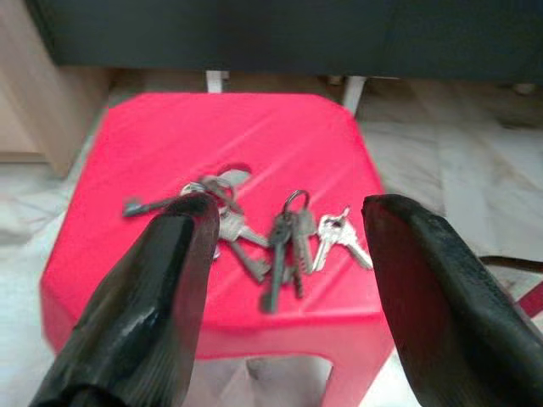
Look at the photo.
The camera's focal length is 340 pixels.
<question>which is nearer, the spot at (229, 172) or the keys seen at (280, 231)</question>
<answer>keys seen at (280, 231)</answer>
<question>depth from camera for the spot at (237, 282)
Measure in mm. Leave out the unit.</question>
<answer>223</answer>
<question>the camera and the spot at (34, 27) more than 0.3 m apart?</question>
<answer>Yes.</answer>
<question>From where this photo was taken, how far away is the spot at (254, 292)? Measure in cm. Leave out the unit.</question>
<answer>22.0</answer>
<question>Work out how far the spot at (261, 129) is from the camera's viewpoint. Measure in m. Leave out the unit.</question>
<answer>0.330</answer>
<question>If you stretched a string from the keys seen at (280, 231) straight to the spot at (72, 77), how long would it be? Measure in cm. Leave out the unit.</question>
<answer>89.2</answer>
